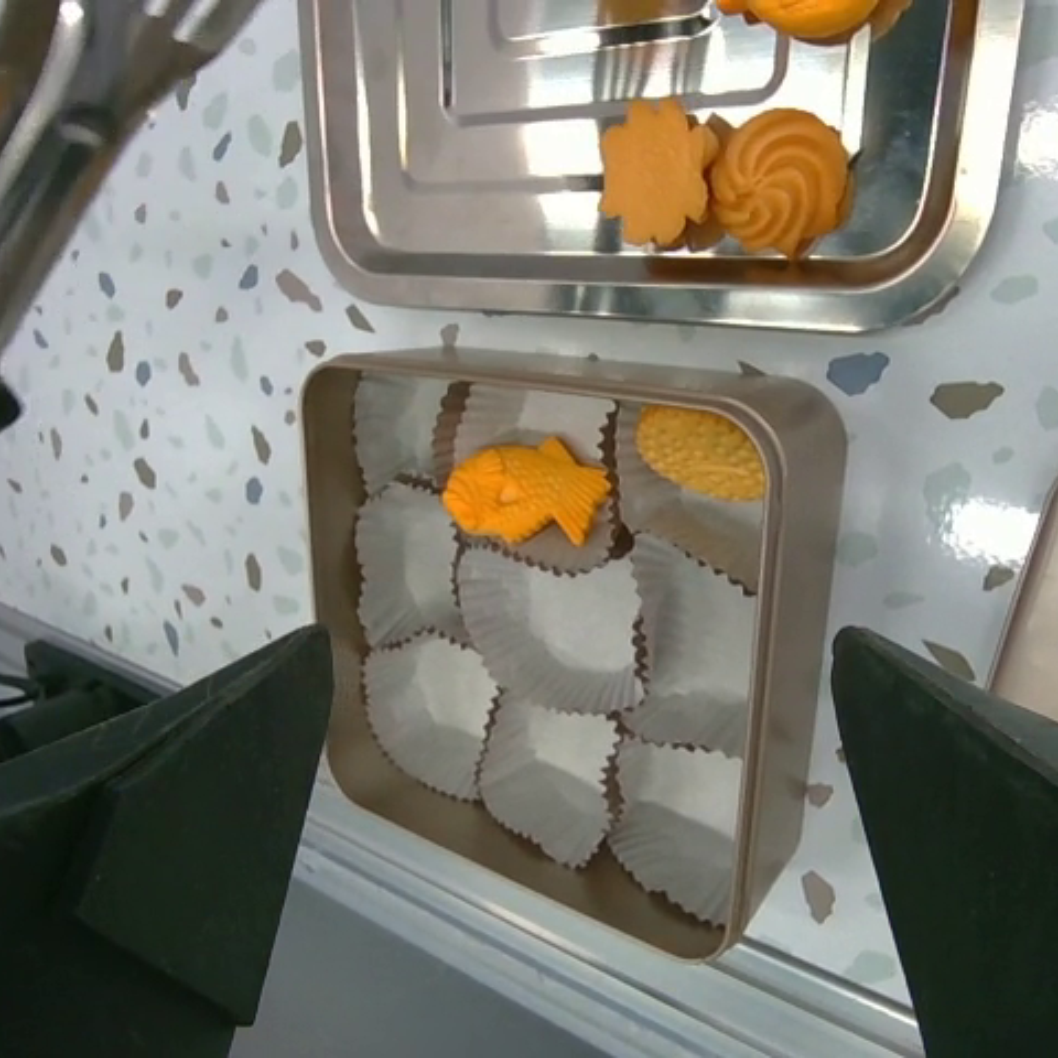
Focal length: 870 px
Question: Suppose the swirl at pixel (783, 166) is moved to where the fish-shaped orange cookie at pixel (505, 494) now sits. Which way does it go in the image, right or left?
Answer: Left

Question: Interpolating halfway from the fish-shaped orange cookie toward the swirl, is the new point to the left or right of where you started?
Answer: Right

